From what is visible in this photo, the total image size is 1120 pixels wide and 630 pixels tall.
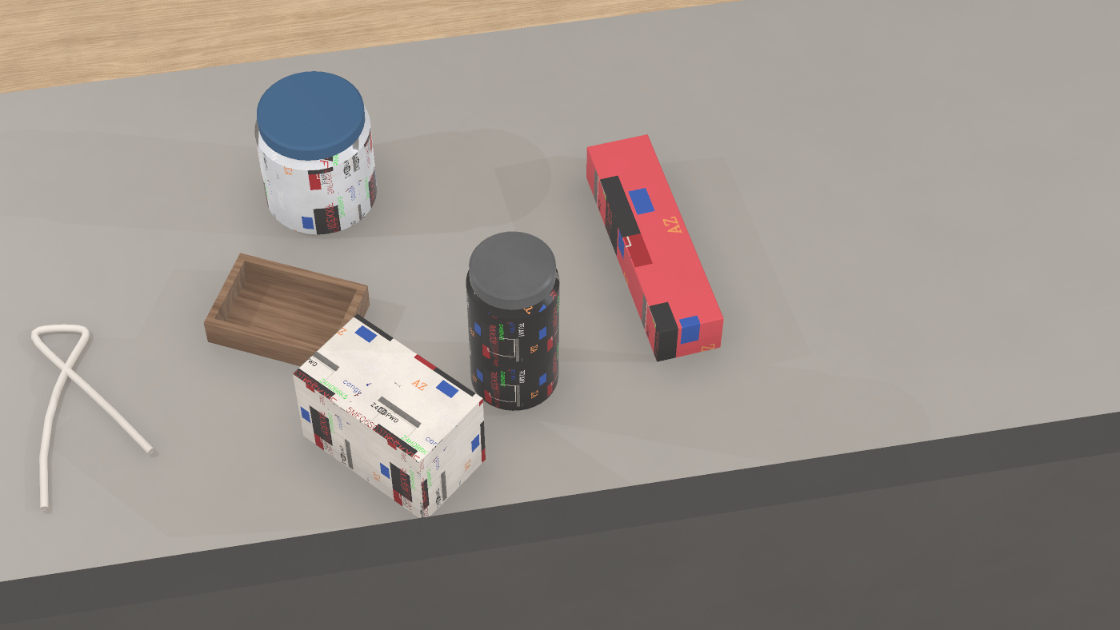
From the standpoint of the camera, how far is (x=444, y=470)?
1.376m

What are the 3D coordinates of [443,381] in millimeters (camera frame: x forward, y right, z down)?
(1372, -79, 46)

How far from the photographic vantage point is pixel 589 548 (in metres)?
0.852

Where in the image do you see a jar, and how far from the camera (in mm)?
(513,320), 1359 mm

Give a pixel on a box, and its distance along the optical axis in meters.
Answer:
(654, 249), 1.495 meters

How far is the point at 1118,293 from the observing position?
152.1 cm

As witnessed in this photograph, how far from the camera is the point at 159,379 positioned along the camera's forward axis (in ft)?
4.816

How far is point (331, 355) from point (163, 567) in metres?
0.558

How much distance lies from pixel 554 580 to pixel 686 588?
0.066 meters

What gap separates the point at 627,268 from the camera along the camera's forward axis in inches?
59.35

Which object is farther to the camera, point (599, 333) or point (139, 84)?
point (139, 84)

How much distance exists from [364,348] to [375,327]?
19mm

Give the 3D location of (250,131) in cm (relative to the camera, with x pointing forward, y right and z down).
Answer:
(161.2, -24.8, -14.7)

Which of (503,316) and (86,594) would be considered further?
(503,316)

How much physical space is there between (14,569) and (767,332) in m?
0.564

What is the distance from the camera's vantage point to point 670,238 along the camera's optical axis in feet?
4.926

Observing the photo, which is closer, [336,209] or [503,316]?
[503,316]

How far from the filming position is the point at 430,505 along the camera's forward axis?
1.389 meters

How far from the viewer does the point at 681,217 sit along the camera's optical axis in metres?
1.513
